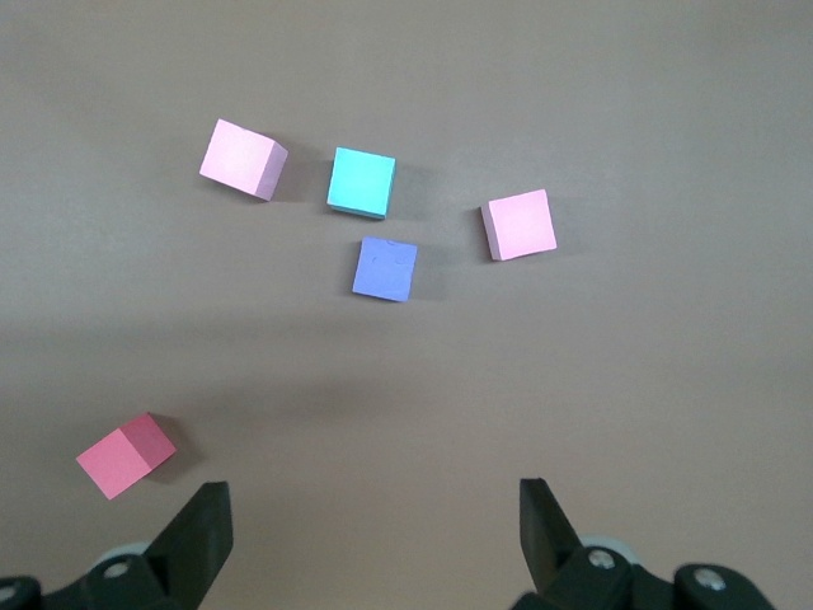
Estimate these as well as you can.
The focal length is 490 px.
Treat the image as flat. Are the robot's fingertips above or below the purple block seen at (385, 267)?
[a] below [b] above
[a]
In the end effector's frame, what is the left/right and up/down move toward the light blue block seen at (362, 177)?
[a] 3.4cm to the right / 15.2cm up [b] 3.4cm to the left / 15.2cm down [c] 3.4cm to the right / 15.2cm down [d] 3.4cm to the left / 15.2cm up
[d]
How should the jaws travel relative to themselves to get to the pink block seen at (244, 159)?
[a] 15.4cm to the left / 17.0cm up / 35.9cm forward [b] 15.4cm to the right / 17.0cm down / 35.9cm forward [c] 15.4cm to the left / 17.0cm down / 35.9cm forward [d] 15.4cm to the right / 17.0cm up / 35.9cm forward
[a]
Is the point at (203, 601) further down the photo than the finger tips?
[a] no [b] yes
[b]
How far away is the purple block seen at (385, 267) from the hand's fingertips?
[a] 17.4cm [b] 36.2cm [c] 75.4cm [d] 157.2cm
[b]
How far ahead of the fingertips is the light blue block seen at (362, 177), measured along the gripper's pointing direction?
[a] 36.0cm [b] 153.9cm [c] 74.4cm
[a]
